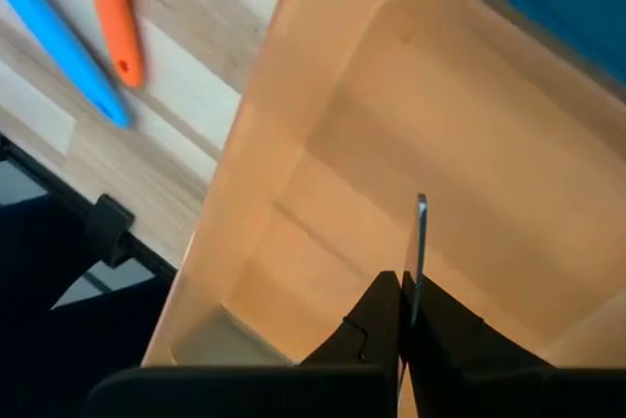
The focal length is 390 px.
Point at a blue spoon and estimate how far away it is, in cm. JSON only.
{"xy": [45, 24], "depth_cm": 19.9}
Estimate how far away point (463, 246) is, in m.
0.196
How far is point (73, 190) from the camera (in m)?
0.277
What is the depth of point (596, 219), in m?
0.170
